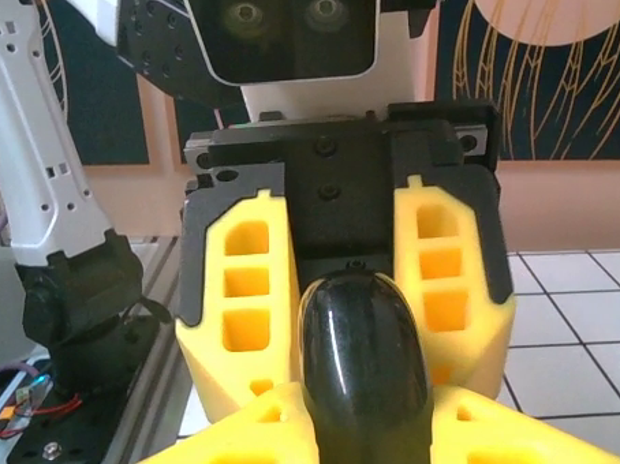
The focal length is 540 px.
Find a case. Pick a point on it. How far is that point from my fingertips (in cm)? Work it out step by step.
Where the fingertips would meet: pixel (373, 420), depth ~ 9.3 cm
Case: pixel (365, 407), depth ~ 7.6 cm
Ahead = object depth - fingertip depth = 7.6 - 9.3 = -1.7 cm
Right of the fingertips ~ -0.2 cm
Down from the fingertips ~ -0.8 cm
Total distance = sqrt(ahead**2 + right**2 + down**2) = sqrt((-1.7)**2 + (-0.2)**2 + (-0.8)**2) = 1.9 cm
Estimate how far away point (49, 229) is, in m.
0.400
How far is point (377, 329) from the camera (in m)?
0.083
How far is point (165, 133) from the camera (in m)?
0.727
